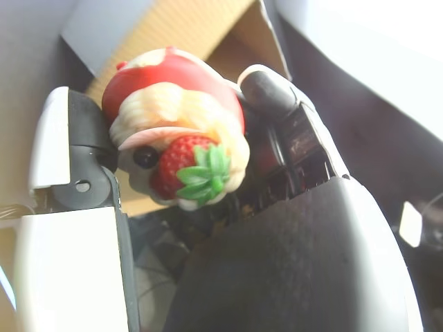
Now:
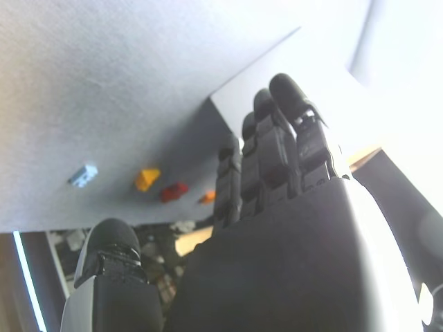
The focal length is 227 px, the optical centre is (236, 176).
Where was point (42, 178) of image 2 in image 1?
out of view
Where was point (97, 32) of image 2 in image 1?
out of view
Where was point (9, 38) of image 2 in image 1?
out of view
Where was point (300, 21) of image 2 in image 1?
out of view
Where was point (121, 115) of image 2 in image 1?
out of view
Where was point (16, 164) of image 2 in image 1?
out of view
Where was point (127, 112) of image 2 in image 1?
out of view
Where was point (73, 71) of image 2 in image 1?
out of view
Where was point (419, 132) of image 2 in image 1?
[362, 22]
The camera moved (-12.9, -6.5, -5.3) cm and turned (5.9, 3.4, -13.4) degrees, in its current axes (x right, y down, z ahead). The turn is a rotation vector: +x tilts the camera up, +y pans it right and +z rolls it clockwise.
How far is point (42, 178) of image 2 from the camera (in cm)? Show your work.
Same point in image 1: out of view, so can't triangulate
Depth by eye ≈ 26.4 cm
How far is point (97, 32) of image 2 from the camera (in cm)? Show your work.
Same point in image 1: out of view, so can't triangulate
Depth by eye ≈ 16.8 cm
